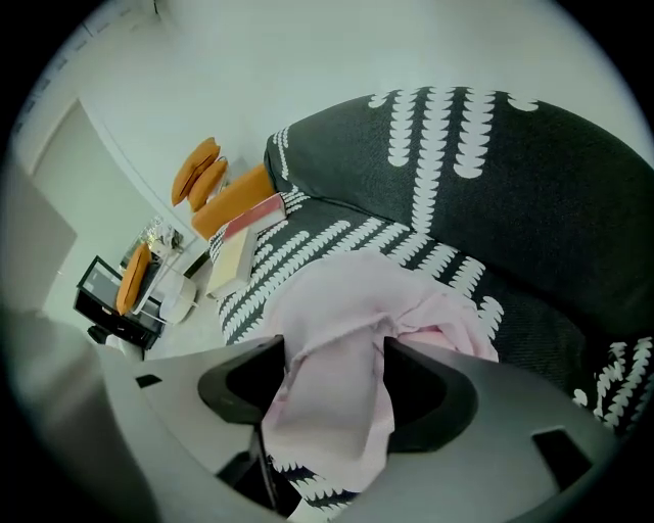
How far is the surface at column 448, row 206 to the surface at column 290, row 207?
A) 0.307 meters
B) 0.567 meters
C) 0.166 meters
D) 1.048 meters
B) 0.567 meters
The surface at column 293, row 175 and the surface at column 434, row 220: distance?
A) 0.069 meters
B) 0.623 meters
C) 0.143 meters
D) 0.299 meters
B) 0.623 meters
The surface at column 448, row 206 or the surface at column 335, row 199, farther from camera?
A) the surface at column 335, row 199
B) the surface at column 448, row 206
A) the surface at column 335, row 199
